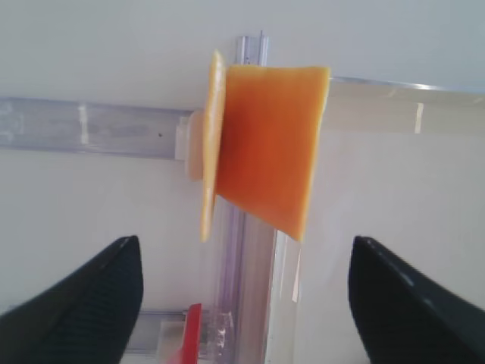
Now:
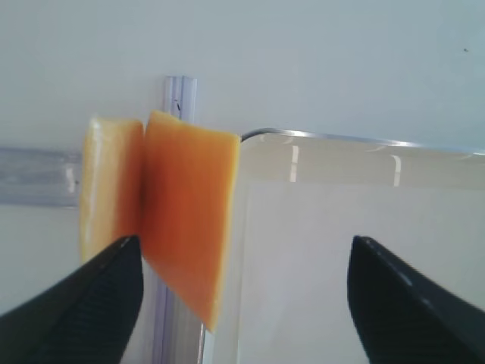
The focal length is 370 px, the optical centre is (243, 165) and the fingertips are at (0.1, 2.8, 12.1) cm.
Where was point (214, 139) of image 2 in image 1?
[304, 74]
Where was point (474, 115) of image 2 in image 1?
out of view
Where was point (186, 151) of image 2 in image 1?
[272, 91]
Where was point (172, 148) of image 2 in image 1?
[256, 92]
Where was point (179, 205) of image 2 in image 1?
[264, 141]
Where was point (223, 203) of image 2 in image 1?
[312, 129]
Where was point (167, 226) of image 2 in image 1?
[251, 162]
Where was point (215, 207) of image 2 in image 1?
[304, 134]
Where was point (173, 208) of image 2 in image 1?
[257, 146]
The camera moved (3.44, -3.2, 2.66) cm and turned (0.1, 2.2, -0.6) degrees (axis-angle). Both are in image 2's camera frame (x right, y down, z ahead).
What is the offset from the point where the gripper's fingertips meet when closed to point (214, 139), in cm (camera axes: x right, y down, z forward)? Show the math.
In image 1: (304, 74)
Lens distortion: small
Corrected for the turn = (304, 74) rotated by (-0.1, -2.2, 0.6) degrees = (290, 76)
Disparity in x = 290 - 214 = 76 px
Pixels from centre = 290 - 243 = 47 px
Depth = (focal length * move right - pixels from centre * move ahead) / disparity = (370 * 3.44 - 47 * 2.66) / 76 = (1272.8 - 125.02) / 76 = 1147.78 / 76 = 15.1 cm
Right of the camera = (x - centre x) * depth / focal length = (214 - 243) * 15.1 / 370 = -1.2 cm
Down from the camera = (y - centre y) * depth / focal length = (139 - 165) * 15.1 / 370 = -1.1 cm
From the fingertips = (right, down, depth) - fingertips = (-1.2, -1.1, 15.1) - (0.1, 2.8, 12.1) = (-1.3, -3.9, 3.0) cm
Is that point where the fingertips would close? no
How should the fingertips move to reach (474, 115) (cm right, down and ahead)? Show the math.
In image 1: out of view, so can't triangulate
Depth by eye: about 23.9 cm
Right of the camera: about 14.7 cm
Down from the camera: about -3.2 cm
From the fingertips = (right, down, depth) - fingertips = (14.7, -3.2, 23.9) - (0.1, 2.8, 12.1) = (14.6, -6.0, 11.8) cm
Is that point where the fingertips would close? no
